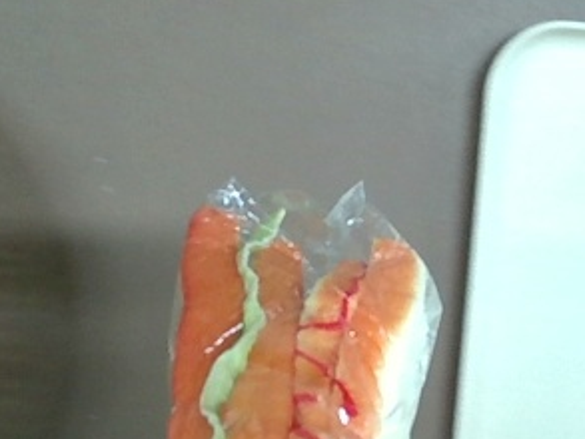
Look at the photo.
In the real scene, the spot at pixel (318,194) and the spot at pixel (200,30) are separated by 4 in, point to point.
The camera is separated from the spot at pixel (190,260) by 5 in.
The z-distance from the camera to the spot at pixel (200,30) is 14 in.
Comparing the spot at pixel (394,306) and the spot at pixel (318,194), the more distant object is the spot at pixel (318,194).
